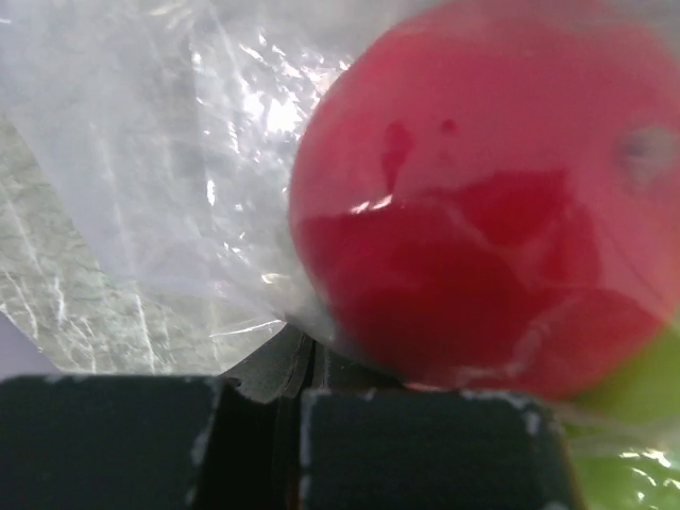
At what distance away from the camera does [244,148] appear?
0.439 feet

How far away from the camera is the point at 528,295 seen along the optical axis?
0.083m

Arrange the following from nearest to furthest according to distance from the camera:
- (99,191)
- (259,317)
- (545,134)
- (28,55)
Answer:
(545,134) → (28,55) → (99,191) → (259,317)

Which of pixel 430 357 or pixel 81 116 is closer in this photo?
pixel 430 357

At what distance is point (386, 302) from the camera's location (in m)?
0.090

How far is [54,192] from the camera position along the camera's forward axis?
0.164 meters

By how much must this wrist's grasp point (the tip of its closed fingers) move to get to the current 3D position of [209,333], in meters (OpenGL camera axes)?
(-0.056, -0.019, -0.052)

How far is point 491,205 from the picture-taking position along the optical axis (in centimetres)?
7.8

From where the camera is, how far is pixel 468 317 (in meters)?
0.085

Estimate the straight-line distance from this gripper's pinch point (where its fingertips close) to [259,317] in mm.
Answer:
47

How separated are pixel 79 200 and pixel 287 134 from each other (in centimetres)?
9.5

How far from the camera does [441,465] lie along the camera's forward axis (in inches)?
1.17

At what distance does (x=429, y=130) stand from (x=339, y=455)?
65 millimetres

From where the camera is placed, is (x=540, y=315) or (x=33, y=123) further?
(x=33, y=123)

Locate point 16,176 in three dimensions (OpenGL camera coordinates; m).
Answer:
(-0.127, 0.032, -0.163)

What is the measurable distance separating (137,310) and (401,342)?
157 mm

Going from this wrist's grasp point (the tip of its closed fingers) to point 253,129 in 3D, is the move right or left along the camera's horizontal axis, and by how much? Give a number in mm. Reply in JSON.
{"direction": "left", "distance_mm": 21}

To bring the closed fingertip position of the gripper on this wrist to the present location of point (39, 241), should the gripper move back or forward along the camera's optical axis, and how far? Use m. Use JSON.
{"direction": "forward", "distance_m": 0.035}

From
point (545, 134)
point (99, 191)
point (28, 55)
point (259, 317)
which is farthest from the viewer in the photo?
point (259, 317)

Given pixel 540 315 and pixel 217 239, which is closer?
pixel 540 315

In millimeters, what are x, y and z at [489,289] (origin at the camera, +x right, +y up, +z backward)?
(30, -6, -83)

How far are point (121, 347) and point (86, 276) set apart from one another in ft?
0.172

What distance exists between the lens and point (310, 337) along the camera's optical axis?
0.105 metres

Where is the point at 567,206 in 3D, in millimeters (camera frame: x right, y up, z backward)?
(44, 10, -79)

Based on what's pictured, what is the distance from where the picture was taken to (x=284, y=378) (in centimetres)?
7.8

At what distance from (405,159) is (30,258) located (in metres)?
0.195
